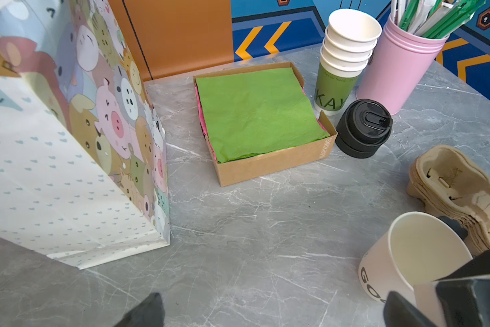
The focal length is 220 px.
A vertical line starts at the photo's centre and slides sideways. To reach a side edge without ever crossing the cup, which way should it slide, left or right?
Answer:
left
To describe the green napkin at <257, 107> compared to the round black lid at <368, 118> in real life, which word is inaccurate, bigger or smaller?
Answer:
smaller
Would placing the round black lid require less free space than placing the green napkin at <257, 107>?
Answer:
yes
